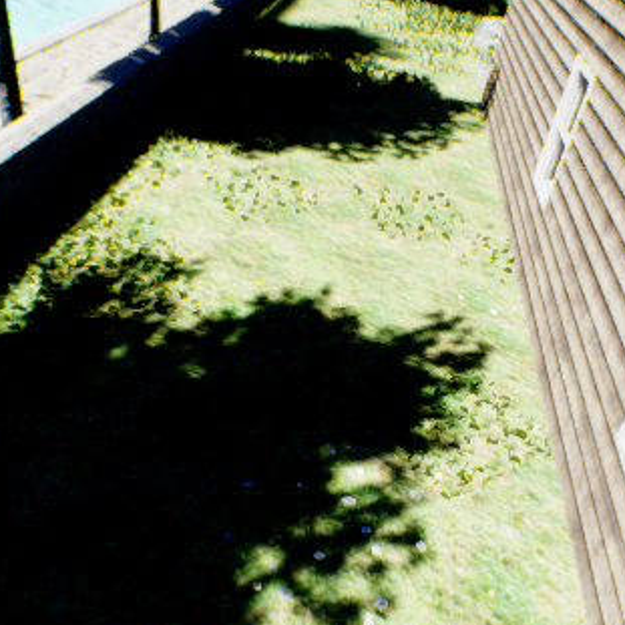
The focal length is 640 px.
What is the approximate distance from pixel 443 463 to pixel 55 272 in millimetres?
4305

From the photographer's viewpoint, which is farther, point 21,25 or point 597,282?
point 21,25

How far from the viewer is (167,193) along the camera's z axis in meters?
8.68

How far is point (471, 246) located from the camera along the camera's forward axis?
29.0 feet

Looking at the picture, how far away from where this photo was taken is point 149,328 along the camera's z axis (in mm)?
6352

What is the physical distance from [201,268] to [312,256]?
1359 mm

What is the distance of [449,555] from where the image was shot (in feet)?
15.1

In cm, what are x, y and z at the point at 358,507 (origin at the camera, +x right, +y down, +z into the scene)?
(38, 152, 487)

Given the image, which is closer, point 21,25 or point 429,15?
point 21,25

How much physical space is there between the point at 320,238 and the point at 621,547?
17.7 ft

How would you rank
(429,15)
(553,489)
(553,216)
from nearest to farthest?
(553,489)
(553,216)
(429,15)

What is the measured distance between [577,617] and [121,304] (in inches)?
192

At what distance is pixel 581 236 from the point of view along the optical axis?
615 cm

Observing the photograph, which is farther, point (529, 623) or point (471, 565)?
point (471, 565)

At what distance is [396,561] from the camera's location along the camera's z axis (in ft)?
14.8

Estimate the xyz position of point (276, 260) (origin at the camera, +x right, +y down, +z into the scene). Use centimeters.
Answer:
(-37, -58, 774)

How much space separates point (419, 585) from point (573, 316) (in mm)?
2991

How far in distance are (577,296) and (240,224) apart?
427 centimetres

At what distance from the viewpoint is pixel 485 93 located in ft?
47.6

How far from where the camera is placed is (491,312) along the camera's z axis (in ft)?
24.3

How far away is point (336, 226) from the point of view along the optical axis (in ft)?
28.5

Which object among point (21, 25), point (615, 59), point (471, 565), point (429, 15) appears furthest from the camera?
point (429, 15)

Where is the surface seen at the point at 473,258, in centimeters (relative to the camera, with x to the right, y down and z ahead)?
(221, -71, 856)
